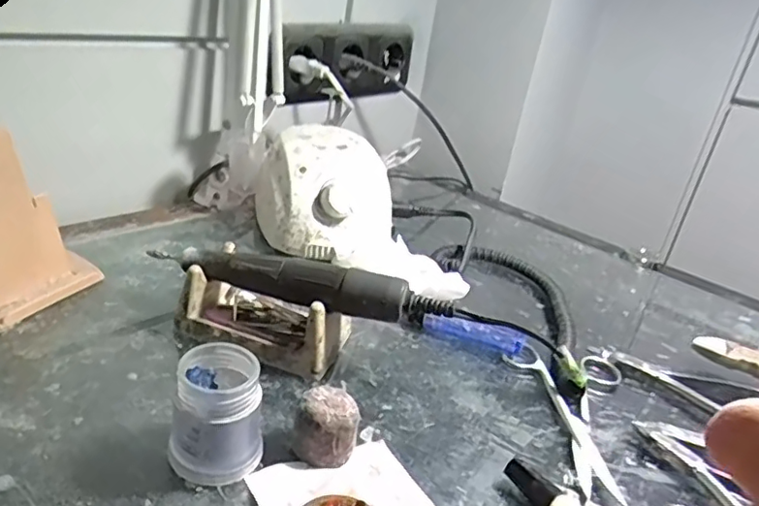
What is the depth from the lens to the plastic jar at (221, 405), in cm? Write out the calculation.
Edges: (216, 342), (216, 487)
Actual span across the line of sight ≈ 6.7 cm
Span in pixels = 487 - 342 = 145 px
Focal length ≈ 580 px
Distance = focal length × actual span / span in pixels = 580 × 6.7 / 145 = 26.8 cm
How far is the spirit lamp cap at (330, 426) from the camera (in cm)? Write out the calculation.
Edges: (326, 384), (326, 468)
Actual span across the line of sight ≈ 4.1 cm
Span in pixels = 468 - 384 = 84 px
Distance = focal length × actual span / span in pixels = 580 × 4.1 / 84 = 28.3 cm
